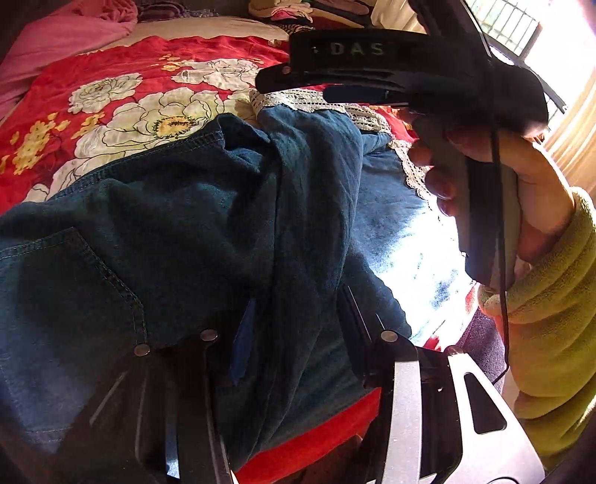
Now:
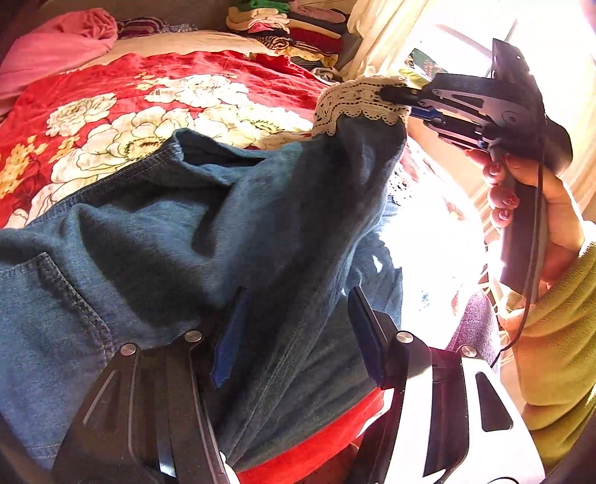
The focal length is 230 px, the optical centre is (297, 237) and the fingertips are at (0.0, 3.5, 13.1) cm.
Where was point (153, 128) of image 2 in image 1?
[181, 108]
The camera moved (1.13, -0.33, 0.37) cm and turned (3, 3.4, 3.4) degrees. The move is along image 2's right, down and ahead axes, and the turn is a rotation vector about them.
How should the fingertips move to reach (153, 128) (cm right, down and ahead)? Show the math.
Match in image 1: (181, 108)
Lens distortion: too large to triangulate
Estimated depth ≈ 18.6 cm
Right of the camera ≈ -15.1 cm
Down from the camera ≈ -11.4 cm
Offset = (right, down, depth) − fingertips = (-15.1, -11.4, 18.6) − (0.0, 3.5, 13.1) = (-15.1, -14.9, 5.5) cm
Between the fingers? no
